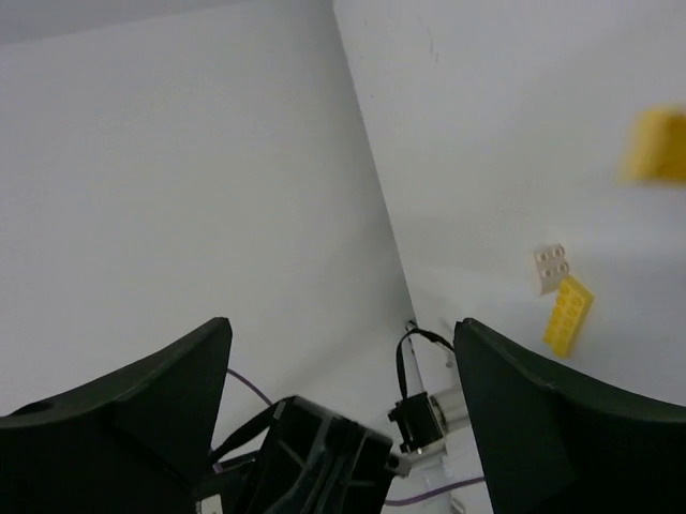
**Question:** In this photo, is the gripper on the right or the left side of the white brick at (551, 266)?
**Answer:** left

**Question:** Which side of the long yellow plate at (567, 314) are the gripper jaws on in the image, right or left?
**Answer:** left

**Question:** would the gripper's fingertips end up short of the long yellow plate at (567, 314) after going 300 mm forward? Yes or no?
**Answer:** No.

